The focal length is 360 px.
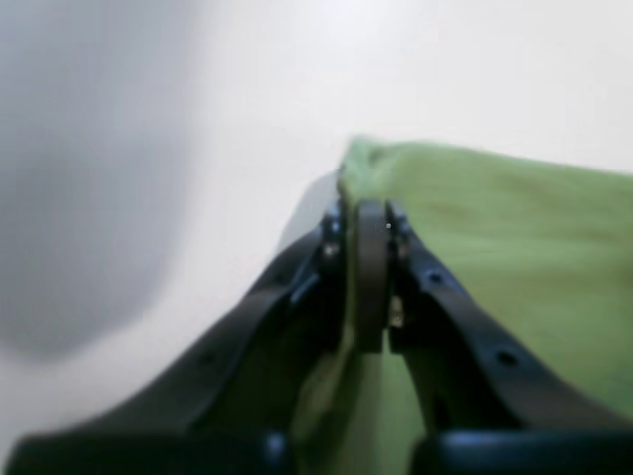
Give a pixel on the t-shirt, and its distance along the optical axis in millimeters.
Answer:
(565, 264), 166 millimeters

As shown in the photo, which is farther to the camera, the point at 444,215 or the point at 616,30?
the point at 616,30

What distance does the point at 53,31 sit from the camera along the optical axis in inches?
6.89

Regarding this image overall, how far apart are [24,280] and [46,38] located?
0.354ft

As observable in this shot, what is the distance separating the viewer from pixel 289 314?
79 millimetres

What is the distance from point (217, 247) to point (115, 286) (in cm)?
4.1

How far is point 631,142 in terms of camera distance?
0.203 meters

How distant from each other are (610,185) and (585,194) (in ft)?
0.061

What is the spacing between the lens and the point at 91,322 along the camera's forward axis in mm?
149

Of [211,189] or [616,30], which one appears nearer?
[211,189]

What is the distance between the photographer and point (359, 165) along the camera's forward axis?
6.84 inches

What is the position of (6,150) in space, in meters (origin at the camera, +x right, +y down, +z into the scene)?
(-0.126, -0.036, 0.162)

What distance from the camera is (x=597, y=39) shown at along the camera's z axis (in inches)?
8.71

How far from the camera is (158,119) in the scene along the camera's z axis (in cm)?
17.2

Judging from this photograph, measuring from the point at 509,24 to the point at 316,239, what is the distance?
0.215 metres

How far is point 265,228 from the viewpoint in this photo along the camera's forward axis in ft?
0.542

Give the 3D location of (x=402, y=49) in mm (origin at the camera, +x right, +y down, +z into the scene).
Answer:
(49, -106, 198)
